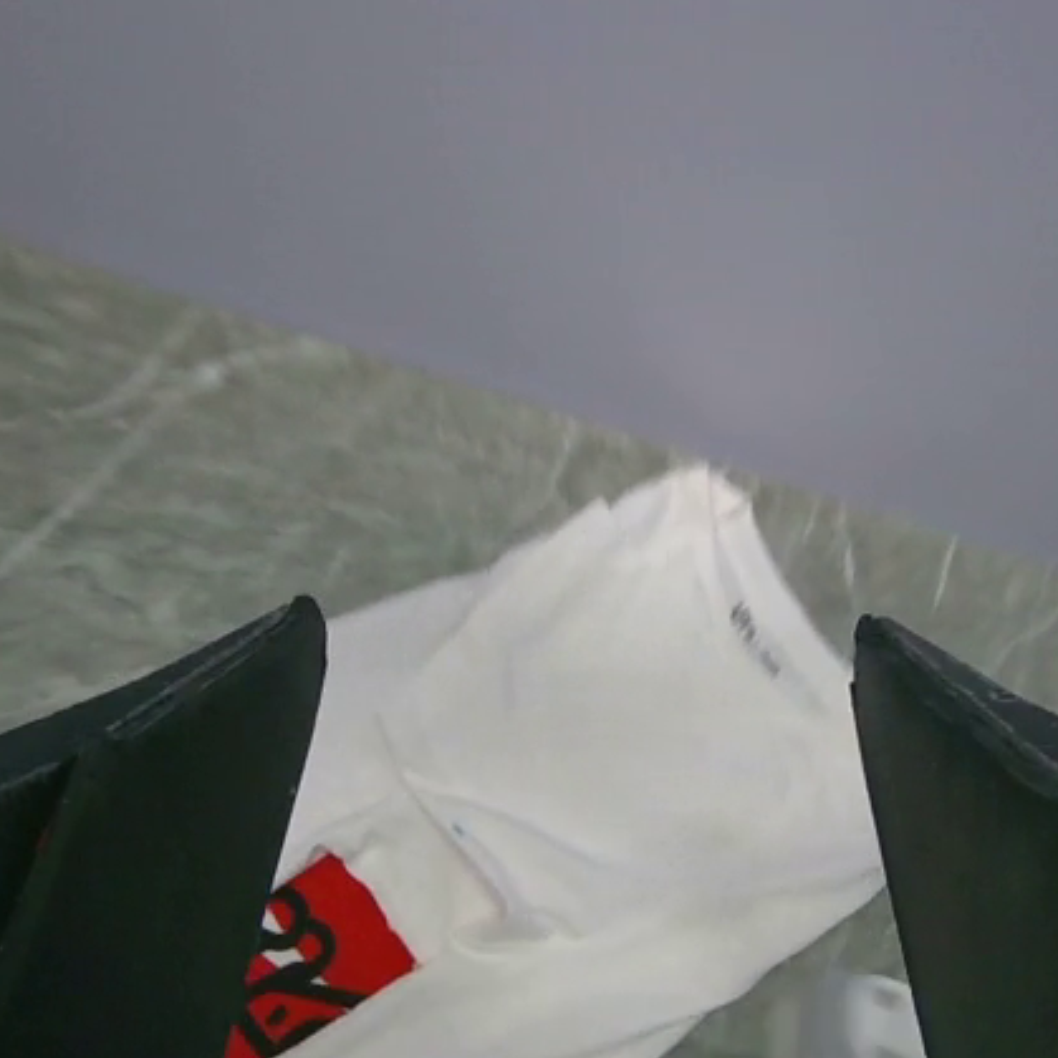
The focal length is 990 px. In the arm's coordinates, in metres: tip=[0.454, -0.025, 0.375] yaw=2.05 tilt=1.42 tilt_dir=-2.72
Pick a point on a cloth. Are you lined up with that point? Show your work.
Cloth: pixel (587, 776)
Where the gripper would land if lowered straight down: (316, 927)
Offset right in the image ≈ 0.125 m
Offset up in the image ≈ 0.082 m
Image right, in the arm's axes = (cos(yaw), sin(yaw)) = (cos(2.05), sin(2.05)) = (-0.461, 0.887)
Image up, in the arm's axes = (-sin(yaw), cos(yaw)) = (-0.887, -0.461)
Move = offset right × image right + offset up × image up = 0.125 × (-0.461, 0.887) + 0.082 × (-0.887, -0.461) = (-0.130, 0.073) m
Goal = tip + move = (0.454, -0.025) + (-0.130, 0.073) = (0.324, 0.048) m
Length of the move = √((-0.130)² + 0.073²) = 0.149 m
Lined up (within 0.02 m)? 0.149 ≥ 0.02, so no
